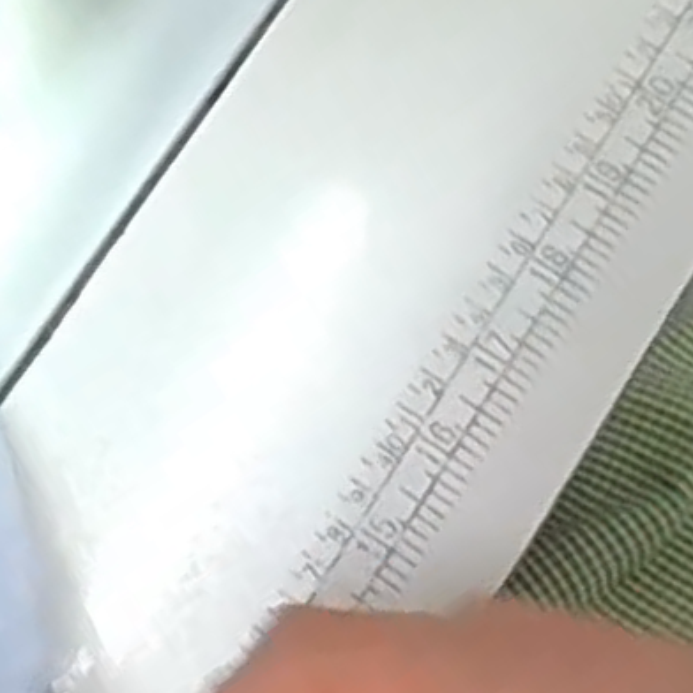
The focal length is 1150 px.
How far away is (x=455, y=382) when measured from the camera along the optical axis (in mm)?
280

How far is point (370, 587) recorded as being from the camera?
10.60 inches

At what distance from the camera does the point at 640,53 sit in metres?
0.300

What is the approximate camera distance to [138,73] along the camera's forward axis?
0.289 m

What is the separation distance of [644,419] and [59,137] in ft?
0.795

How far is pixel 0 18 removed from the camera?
0.290 metres

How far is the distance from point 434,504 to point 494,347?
1.59 inches

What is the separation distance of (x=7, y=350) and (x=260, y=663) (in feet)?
0.384

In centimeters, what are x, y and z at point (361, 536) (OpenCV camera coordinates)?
(0.3, 4.4, 27.1)

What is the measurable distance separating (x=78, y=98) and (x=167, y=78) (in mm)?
23

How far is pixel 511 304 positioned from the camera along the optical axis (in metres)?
0.285

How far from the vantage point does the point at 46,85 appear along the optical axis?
11.33 inches

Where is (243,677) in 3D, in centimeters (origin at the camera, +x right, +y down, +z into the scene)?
(-1.7, 5.3, 18.7)

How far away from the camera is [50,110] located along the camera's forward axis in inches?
11.29

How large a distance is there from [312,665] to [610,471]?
25.9 centimetres

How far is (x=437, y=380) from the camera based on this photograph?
0.918ft

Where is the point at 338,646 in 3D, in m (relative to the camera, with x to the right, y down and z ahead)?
(-0.002, 0.048, 0.189)
